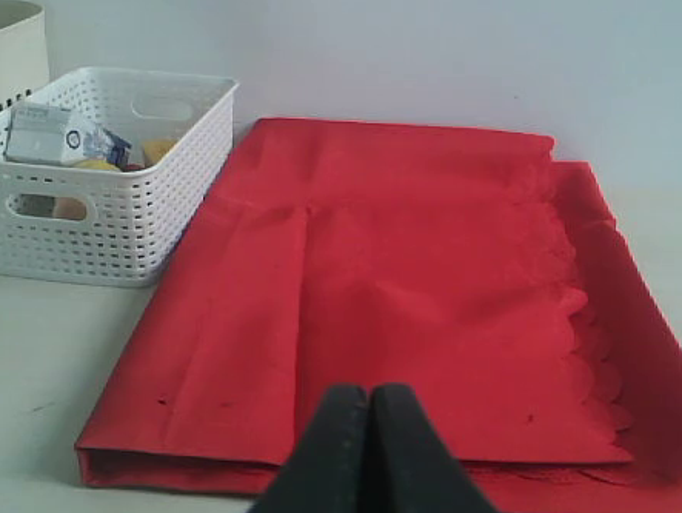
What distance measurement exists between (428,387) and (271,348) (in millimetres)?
95

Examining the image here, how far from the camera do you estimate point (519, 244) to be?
0.561 m

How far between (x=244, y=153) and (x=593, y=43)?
1.009 ft

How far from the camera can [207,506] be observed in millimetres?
358

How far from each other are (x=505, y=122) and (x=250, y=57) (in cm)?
23.2

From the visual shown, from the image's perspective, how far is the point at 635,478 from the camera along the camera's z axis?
36.6 centimetres

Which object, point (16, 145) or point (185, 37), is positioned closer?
point (16, 145)

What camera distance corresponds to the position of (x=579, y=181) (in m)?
0.633

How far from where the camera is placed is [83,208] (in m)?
0.506

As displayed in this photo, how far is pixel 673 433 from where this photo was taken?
37.3 centimetres

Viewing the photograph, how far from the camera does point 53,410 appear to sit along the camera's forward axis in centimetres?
41.4

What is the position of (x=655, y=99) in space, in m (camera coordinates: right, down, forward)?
(0.269, -0.134, 0.641)

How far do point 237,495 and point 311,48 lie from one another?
408 mm

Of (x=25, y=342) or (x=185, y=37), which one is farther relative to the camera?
(x=185, y=37)

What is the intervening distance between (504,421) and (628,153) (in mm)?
369

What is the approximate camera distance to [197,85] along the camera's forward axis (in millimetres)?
660

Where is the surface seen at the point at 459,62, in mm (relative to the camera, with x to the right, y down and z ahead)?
(101, -166, 641)

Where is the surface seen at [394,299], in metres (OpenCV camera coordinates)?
(0.034, 0.027, 0.483)

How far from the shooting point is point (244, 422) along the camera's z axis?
392mm

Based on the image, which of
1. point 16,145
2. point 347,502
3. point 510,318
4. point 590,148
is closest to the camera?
point 347,502

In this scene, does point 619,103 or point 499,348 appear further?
point 619,103

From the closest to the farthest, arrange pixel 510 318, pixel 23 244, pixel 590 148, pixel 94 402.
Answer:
1. pixel 94 402
2. pixel 510 318
3. pixel 23 244
4. pixel 590 148

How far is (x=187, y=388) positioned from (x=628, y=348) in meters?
0.249
